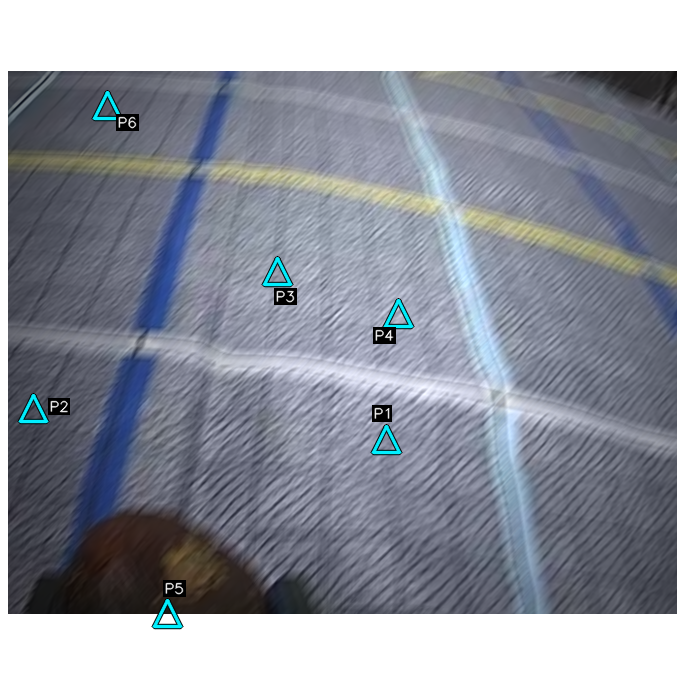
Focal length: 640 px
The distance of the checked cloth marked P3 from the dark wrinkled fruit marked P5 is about 0.135 meters.
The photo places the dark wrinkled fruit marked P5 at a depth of 0.091 meters.
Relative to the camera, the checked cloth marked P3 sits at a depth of 0.209 meters.
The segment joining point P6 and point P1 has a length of 0.236 meters.
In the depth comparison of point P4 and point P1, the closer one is point P1.
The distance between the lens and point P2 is 0.146 meters.
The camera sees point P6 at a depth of 0.296 meters.
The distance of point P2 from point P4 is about 0.116 meters.
